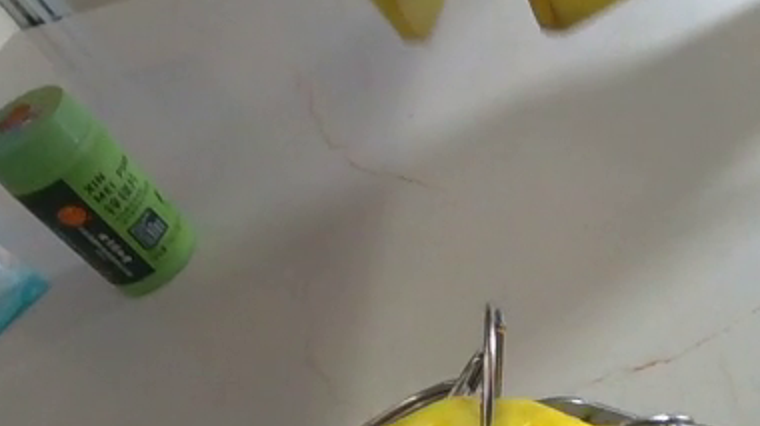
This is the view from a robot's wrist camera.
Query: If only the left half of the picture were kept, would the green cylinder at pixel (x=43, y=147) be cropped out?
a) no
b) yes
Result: a
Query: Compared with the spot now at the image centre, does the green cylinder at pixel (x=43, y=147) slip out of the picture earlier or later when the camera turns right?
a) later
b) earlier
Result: b
